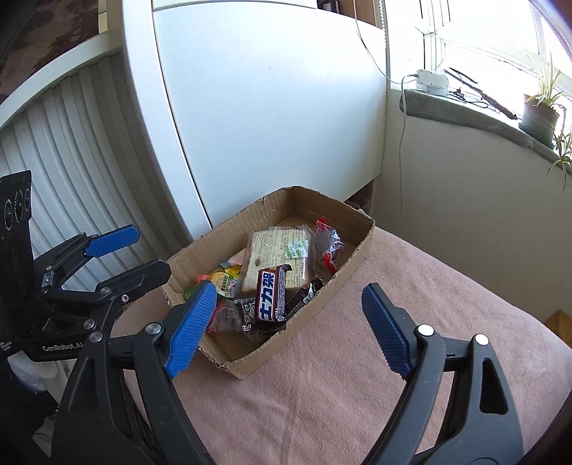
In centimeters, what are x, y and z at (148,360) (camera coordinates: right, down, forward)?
(-4.7, 4.6, 5.3)

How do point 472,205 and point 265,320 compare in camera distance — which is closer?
point 265,320

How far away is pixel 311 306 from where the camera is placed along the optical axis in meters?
0.213

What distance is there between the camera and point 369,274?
0.288 metres

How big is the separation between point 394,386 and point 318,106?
479 mm

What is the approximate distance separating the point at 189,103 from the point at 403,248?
375 millimetres

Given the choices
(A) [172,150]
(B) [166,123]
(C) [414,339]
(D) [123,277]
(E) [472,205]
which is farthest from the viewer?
(E) [472,205]

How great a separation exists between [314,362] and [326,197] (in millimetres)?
229

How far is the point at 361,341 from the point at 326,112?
16.93 inches

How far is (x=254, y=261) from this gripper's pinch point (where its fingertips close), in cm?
15.6

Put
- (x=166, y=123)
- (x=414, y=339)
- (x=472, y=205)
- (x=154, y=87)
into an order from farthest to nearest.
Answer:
1. (x=472, y=205)
2. (x=166, y=123)
3. (x=154, y=87)
4. (x=414, y=339)

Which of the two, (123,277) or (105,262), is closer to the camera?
(123,277)

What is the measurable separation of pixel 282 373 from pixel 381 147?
2.323 feet

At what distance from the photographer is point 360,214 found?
0.290 metres

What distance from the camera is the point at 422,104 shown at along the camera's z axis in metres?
0.480

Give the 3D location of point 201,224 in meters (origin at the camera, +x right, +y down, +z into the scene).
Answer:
(-0.137, -0.001, 0.335)

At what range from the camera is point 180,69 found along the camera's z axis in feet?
0.672

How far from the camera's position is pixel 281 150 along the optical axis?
0.392 m

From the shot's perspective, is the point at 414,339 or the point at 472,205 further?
the point at 472,205

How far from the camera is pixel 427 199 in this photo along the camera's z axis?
61.1cm

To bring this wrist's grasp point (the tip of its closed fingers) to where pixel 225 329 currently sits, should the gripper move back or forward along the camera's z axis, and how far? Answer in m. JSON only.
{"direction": "forward", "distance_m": 0.087}

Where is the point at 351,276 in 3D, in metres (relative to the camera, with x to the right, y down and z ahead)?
(0.089, 0.070, 0.290)

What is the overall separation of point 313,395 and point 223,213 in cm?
30.4

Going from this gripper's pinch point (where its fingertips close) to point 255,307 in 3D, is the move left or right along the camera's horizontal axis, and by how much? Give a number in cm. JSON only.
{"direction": "left", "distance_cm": 3.3}

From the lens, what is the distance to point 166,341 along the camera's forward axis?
0.065 m

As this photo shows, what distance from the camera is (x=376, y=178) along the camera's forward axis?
0.754m

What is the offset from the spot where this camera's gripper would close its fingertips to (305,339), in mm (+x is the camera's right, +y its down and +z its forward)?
(20, 95, 101)
